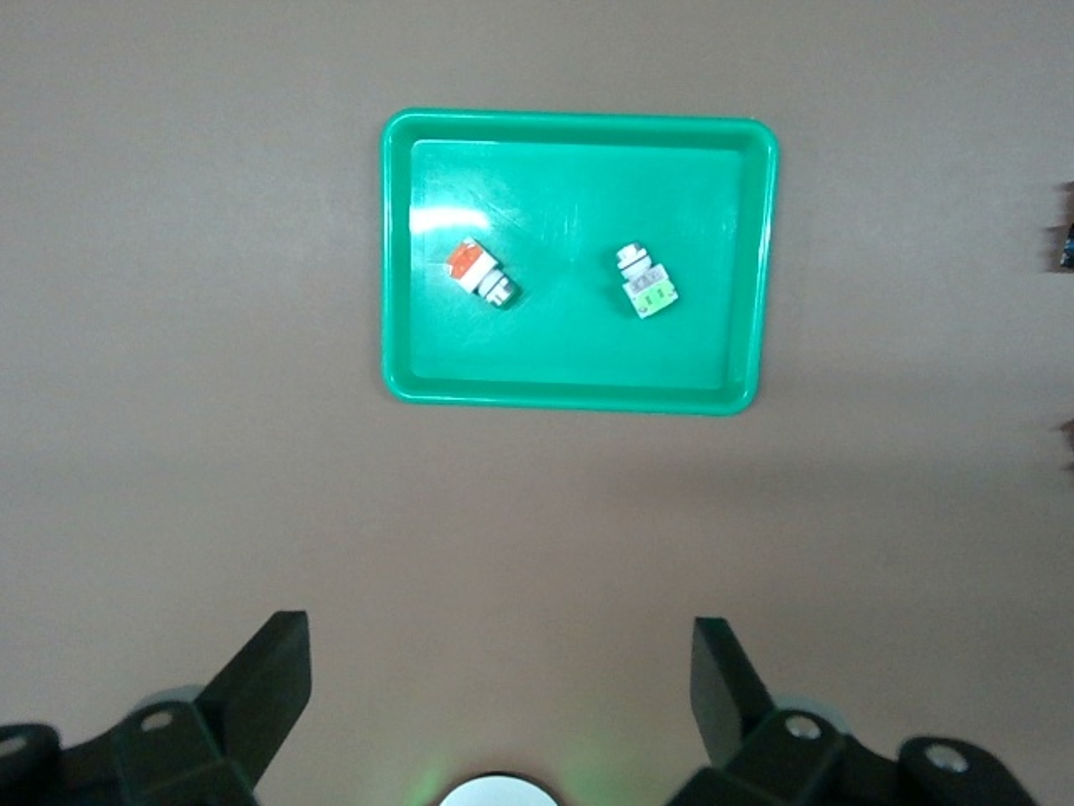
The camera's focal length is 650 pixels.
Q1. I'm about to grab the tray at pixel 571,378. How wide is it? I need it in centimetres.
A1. 33.6 cm

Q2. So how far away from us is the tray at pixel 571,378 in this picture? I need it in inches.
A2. 24.0 in

